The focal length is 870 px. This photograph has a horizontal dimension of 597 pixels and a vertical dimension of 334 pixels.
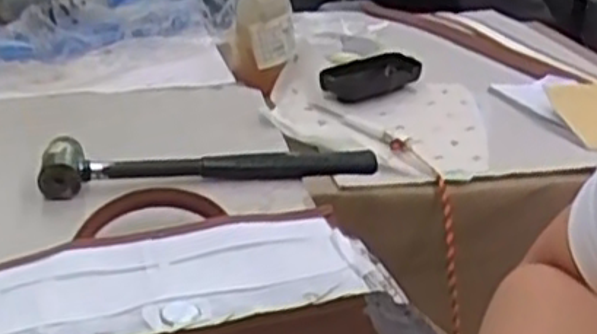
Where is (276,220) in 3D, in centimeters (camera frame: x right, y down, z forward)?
(-1.4, 3.4, 55.5)

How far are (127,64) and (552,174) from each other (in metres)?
0.416

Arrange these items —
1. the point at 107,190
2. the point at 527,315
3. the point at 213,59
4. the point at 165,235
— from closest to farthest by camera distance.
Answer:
the point at 527,315 < the point at 165,235 < the point at 107,190 < the point at 213,59

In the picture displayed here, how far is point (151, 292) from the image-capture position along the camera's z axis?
0.494 metres

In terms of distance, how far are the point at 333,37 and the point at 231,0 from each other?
0.423 ft

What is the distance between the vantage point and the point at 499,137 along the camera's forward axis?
77.3 cm

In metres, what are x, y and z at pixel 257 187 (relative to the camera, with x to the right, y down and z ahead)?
(-0.030, 0.015, 0.633)

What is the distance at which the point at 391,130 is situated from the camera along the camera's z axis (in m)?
0.780

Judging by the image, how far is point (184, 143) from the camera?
2.768 ft

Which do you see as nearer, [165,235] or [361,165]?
[165,235]

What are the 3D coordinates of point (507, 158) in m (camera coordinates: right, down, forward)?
(0.178, -0.008, 0.741)

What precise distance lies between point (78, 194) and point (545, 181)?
377 mm

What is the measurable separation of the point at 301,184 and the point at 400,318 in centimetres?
18.7

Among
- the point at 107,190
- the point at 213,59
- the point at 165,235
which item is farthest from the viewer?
the point at 213,59

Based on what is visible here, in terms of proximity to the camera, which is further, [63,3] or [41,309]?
[63,3]

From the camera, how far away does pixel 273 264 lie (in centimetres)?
51.7

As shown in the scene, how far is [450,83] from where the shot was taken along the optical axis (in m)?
0.897

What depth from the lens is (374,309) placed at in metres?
0.479

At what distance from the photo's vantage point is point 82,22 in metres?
0.890

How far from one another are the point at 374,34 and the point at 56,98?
402 millimetres

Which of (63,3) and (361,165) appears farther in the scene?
(63,3)

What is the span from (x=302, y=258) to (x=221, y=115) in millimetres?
334

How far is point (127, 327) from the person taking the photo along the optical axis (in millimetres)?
464
